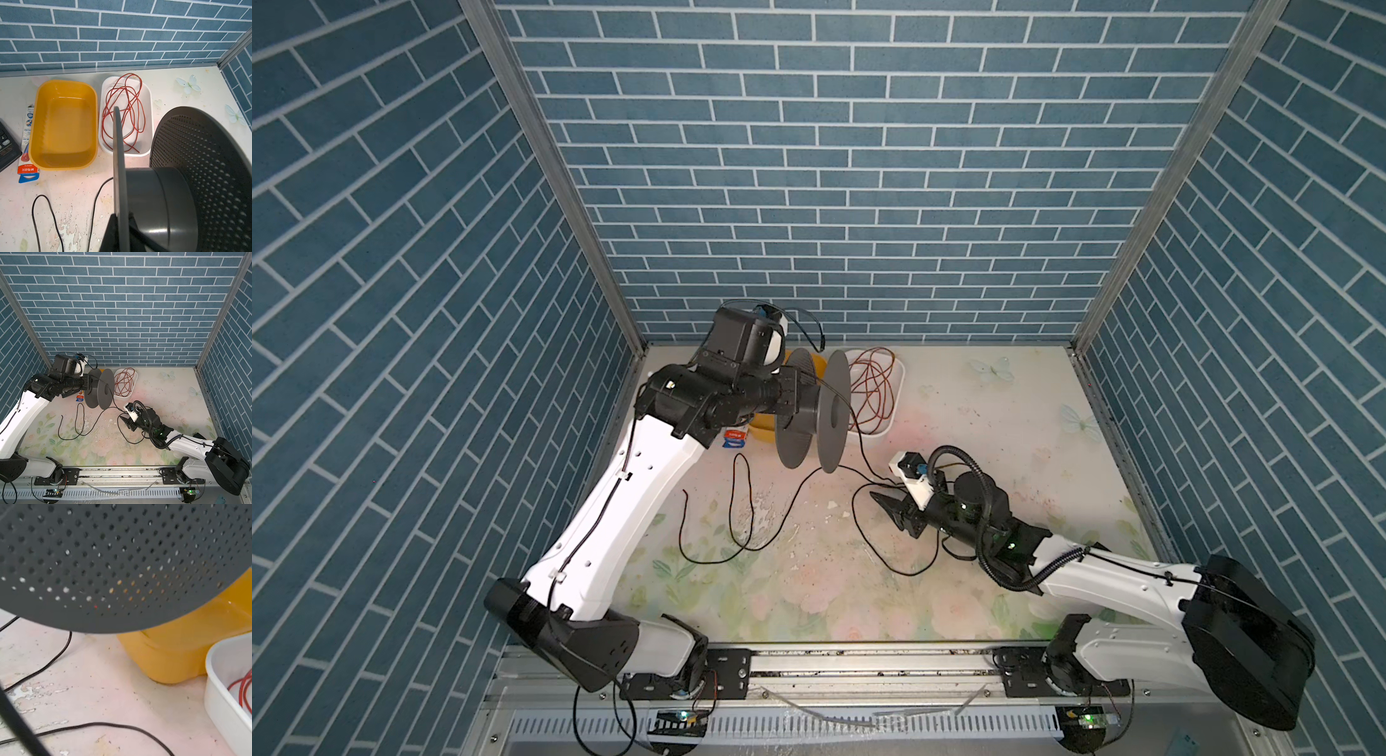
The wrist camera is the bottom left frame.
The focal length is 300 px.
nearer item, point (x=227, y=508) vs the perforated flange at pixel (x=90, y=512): The perforated flange at pixel (x=90, y=512).
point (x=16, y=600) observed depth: 4.4 in.
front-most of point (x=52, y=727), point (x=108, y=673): Point (x=52, y=727).
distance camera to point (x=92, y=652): 16.0 in.
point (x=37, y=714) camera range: 12.6 in.
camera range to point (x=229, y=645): 13.1 in.
